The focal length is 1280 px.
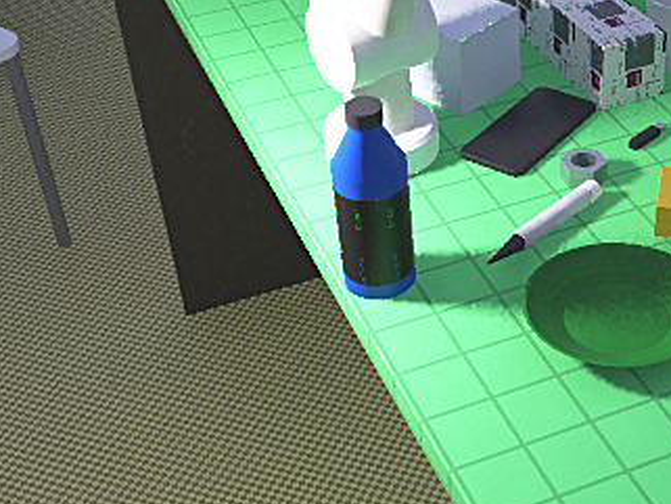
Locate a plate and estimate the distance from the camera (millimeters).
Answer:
(619,304), 1029 millimeters

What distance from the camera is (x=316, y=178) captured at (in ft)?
4.014

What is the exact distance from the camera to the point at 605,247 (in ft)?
3.488

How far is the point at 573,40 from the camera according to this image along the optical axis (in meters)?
1.290

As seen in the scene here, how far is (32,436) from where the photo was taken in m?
2.247

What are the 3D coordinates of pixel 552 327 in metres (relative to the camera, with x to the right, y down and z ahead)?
(0.173, 0.060, 1.006)

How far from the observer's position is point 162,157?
225.4cm

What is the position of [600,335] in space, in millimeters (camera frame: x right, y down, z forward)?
(211, 67, 1001)

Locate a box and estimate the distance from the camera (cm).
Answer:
(590, 34), 125.5 cm

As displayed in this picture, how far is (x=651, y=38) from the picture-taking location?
1244 mm

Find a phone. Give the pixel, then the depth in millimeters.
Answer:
[527,130], 1242 millimeters

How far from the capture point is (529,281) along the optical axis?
1.036 metres

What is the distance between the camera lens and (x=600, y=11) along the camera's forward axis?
1.292 meters
